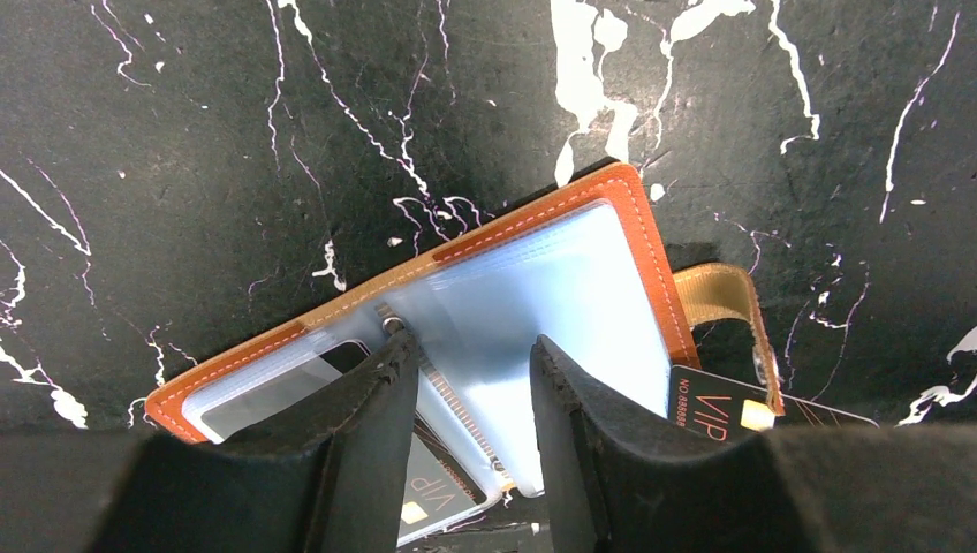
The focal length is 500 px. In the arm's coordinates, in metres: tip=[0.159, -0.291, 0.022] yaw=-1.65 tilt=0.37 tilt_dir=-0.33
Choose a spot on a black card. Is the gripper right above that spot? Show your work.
Black card: at (717, 406)
Where the gripper would land: (471, 339)
Error right in the picture ~ 0.075 m
Error up in the picture ~ -0.020 m
Picture right, in the arm's axes = (cos(yaw), sin(yaw)) = (cos(-1.65), sin(-1.65)) = (-0.079, -0.997)
Picture up, in the arm's axes = (-sin(yaw), cos(yaw)) = (0.997, -0.079)
Move = error right * picture right + error up * picture up = 0.075 * (-0.079, -0.997) + (-0.020) * (0.997, -0.079) = (-0.026, -0.073) m
Target = tip + move = (0.159, -0.291) + (-0.026, -0.073) = (0.133, -0.364) m
Length of the move = sqrt((-0.026)**2 + (-0.073)**2) = 0.077 m
Lined up (within 0.02 m)? 0.077 >= 0.02, so no
